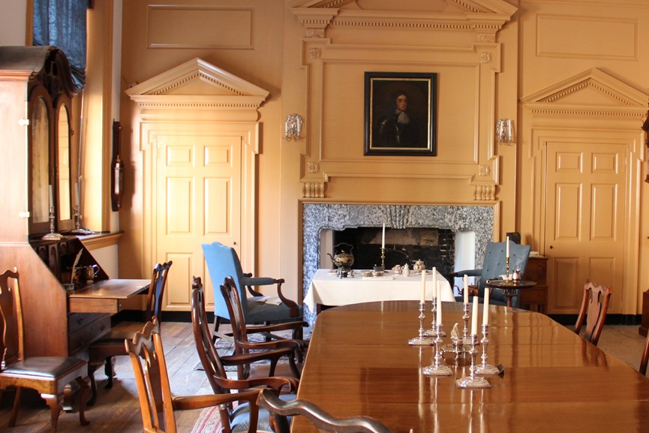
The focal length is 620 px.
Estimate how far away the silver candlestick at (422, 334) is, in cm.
310.9
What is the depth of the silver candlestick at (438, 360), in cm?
258.4
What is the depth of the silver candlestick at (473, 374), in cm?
239.8
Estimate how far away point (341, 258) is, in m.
6.109
